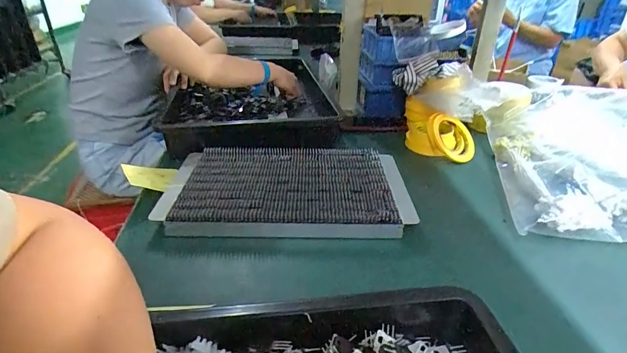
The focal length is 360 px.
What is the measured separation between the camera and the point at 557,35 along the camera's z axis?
1821 mm

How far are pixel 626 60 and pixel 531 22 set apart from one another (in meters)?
0.685

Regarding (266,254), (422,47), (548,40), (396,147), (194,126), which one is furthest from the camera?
(548,40)

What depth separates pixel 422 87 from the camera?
833 mm

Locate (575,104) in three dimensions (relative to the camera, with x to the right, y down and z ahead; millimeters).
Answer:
(553, -152, 769)

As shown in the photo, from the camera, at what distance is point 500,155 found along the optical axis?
2.382ft

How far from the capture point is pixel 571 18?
72.03 inches

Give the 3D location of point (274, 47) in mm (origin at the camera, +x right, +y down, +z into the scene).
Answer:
(-193, -642, 1812)

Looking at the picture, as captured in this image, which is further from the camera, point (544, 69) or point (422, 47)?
point (544, 69)

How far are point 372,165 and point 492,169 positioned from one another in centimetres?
24.4

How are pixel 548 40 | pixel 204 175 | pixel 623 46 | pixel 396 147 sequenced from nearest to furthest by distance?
pixel 204 175
pixel 396 147
pixel 623 46
pixel 548 40

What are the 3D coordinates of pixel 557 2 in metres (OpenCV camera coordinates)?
(1.206, -0.859, 1.797)

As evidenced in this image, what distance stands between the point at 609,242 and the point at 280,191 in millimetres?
478

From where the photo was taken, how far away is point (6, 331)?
22.1 centimetres

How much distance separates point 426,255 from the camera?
48.2cm

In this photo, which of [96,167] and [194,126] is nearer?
[194,126]

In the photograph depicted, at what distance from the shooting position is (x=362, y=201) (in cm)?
54.9

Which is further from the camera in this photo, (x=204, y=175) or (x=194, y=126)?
(x=194, y=126)

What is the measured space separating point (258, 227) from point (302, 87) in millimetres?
571

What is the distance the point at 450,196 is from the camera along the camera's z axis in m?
0.618

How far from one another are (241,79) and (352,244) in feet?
1.850

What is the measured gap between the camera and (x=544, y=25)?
1.811 metres

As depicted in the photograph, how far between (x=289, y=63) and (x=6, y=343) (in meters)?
1.204
